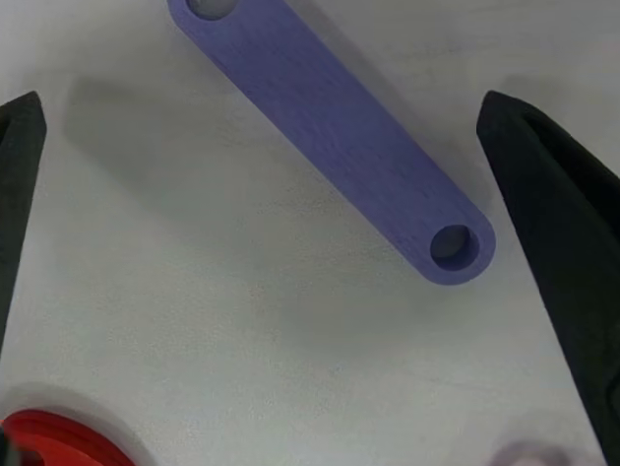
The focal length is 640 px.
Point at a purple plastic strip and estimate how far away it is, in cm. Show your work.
Pixel: (261, 43)
Edges: (297, 148), (362, 86)
Size in pixels = sqrt((362 - 297)^2 + (148 - 86)^2) = 90 px
True size ≈ 1.8 cm
Depth = focal length * true size / size in pixels = 640 * 1.8 / 90 = 12.8 cm
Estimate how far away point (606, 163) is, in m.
0.135
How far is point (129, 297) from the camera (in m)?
0.141
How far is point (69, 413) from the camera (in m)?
0.147
